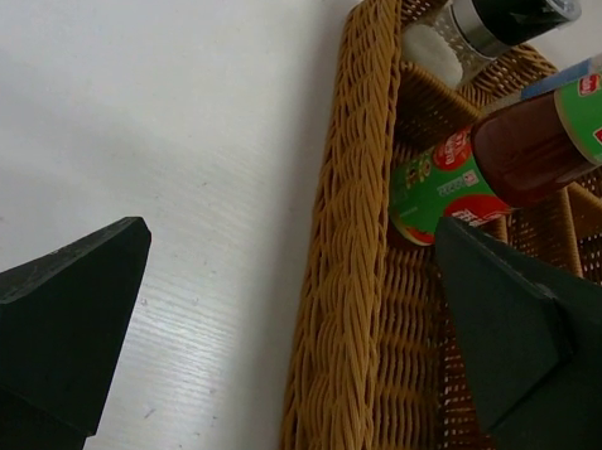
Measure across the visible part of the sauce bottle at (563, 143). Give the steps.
Actual span ≈ 4.2 cm
Opposite edges: (542, 95), (578, 175)
Span in pixels = √((578 − 542)² + (175 − 95)²) = 88 px
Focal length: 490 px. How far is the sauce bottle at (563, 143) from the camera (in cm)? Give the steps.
Depth = focal length × actual span ÷ span in pixels = 490 × 4.2 ÷ 88 = 23.4 cm
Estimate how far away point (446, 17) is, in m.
0.319
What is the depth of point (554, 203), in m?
0.370
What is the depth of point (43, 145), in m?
0.220
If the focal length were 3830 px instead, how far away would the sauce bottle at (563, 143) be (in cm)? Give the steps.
Depth = focal length × actual span ÷ span in pixels = 3830 × 4.2 ÷ 88 = 182.8 cm
